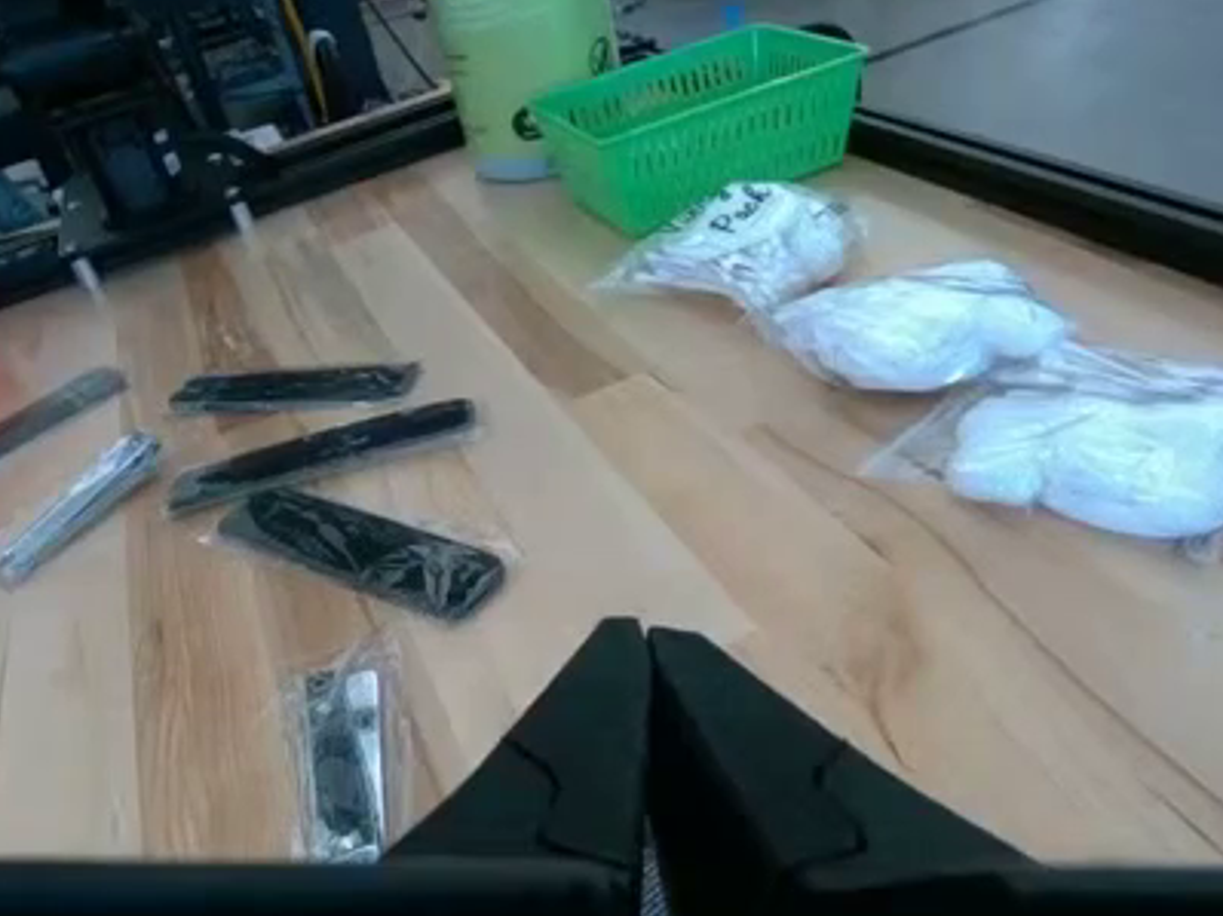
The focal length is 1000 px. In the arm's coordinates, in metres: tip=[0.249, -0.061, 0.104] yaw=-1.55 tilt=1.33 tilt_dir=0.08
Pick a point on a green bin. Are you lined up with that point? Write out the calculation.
Green bin: at (727, 111)
Going straight down, the gripper lands: below the image
Offset right in the image ≈ 0.062 m
Offset up in the image ≈ 0.423 m
Image right, in the arm's axes = (cos(yaw), sin(yaw)) = (cos(-1.55), sin(-1.55)) = (0.021, -1.000)
Image up, in the arm's axes = (-sin(yaw), cos(yaw)) = (1.000, 0.021)
Move = offset right · image right + offset up · image up = 0.062 · (0.021, -1.000) + 0.423 · (1.000, 0.021) = (0.424, -0.053) m
Target = tip + move = (0.249, -0.061) + (0.424, -0.053) = (0.673, -0.114) m
Distance to move = √(0.424² + (-0.053)²) = 0.427 m
Lined up (within 0.02 m)? 0.427 ≥ 0.02, so no
